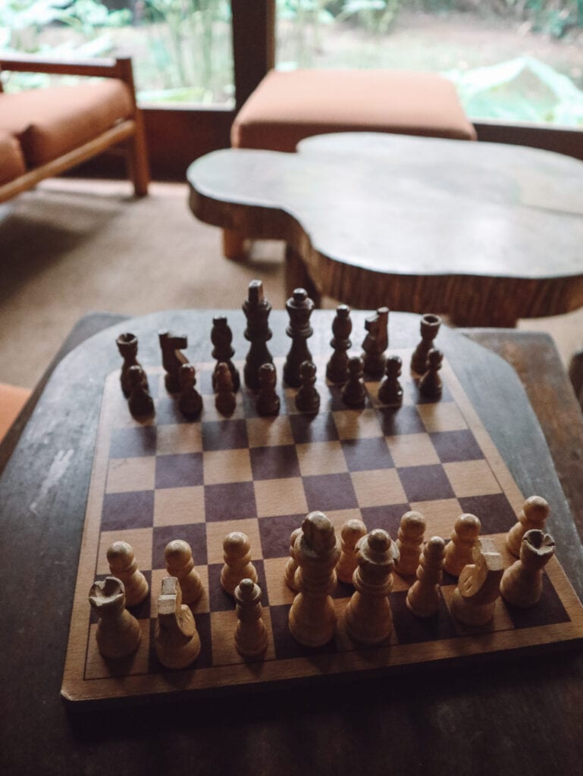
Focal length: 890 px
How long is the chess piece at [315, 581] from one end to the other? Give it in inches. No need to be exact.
3 in.
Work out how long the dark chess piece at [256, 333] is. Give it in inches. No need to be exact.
4 in.
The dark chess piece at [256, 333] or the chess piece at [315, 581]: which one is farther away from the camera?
The dark chess piece.
